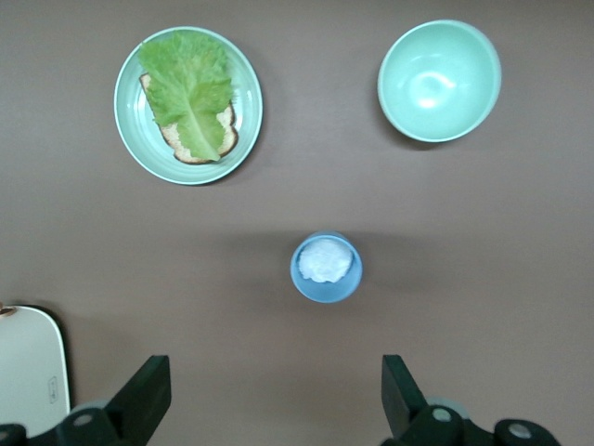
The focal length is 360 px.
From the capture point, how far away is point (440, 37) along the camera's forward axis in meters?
0.42

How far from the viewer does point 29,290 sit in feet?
1.83

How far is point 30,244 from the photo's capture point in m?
0.55

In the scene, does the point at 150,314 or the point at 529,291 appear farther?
the point at 150,314

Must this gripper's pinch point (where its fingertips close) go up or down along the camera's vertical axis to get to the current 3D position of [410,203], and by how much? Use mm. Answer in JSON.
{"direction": "up", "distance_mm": 93}

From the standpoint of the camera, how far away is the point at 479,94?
0.42 metres

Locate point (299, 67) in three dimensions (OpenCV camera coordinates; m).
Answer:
(-0.001, -0.210, 0.472)

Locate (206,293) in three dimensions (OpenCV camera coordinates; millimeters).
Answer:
(-138, 97, 531)

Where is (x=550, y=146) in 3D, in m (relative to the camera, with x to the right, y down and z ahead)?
(0.323, -0.104, 0.459)

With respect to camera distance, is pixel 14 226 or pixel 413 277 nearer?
pixel 413 277

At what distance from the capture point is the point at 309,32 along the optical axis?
0.46 meters

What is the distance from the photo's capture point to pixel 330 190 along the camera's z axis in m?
0.49

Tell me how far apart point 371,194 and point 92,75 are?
42.1cm

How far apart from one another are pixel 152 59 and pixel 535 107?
0.49 meters

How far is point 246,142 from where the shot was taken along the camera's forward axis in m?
0.48

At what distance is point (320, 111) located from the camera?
1.569 ft

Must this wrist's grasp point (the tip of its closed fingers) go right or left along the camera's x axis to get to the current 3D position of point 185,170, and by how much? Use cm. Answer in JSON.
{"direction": "left", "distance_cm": 14.8}

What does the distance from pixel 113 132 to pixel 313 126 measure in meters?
0.28

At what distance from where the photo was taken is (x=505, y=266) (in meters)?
0.49

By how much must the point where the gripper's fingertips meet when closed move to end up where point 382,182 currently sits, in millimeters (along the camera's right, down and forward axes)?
(122, -122, 321)

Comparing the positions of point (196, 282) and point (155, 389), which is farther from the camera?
point (196, 282)

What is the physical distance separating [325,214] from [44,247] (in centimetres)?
43.0

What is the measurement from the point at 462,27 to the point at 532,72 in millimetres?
122

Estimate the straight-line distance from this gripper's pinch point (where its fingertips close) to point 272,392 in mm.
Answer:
427

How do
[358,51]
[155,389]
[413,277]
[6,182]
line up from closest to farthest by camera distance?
1. [155,389]
2. [358,51]
3. [413,277]
4. [6,182]

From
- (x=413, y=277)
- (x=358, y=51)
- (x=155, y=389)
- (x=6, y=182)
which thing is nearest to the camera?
(x=155, y=389)

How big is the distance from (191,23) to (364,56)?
0.23 meters
